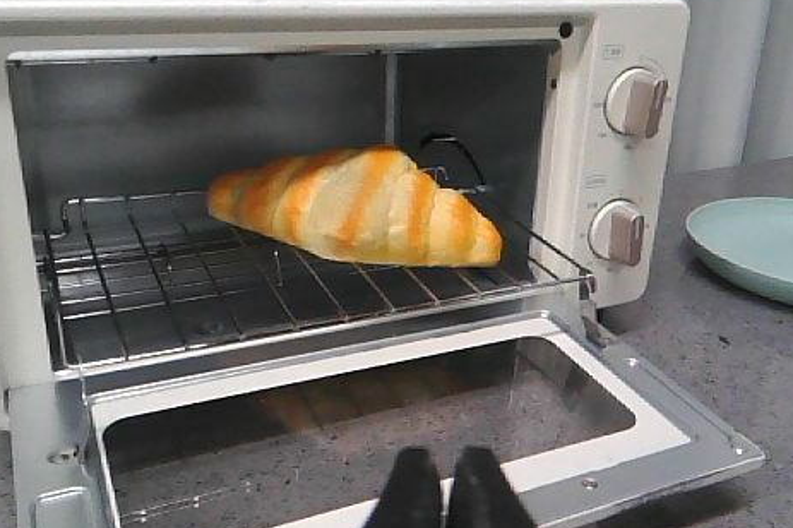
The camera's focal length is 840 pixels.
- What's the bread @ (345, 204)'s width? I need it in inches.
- ~2 inches.
